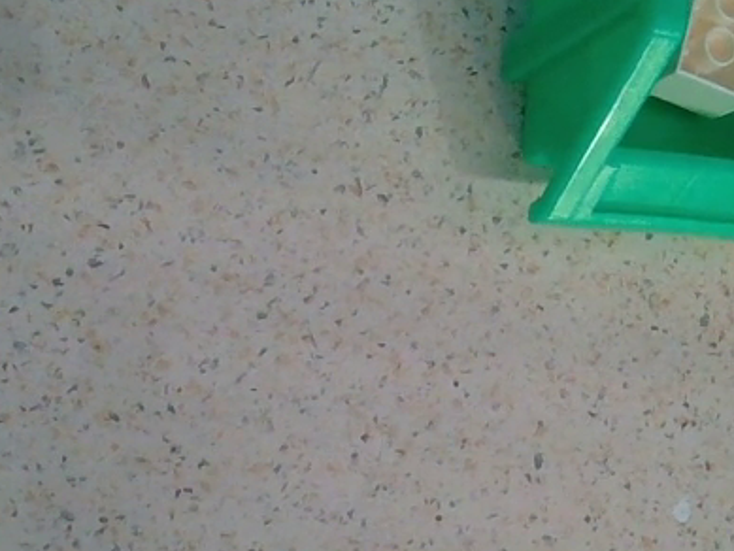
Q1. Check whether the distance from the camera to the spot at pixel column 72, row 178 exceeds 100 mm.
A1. yes

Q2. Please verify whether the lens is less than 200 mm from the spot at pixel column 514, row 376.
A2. no

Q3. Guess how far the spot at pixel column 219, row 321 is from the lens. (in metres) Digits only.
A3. 0.226

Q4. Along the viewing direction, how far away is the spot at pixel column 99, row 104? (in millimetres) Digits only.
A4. 220

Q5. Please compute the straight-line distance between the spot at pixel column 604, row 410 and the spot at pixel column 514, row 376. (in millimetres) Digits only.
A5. 38

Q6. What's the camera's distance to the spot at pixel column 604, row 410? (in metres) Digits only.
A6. 0.268

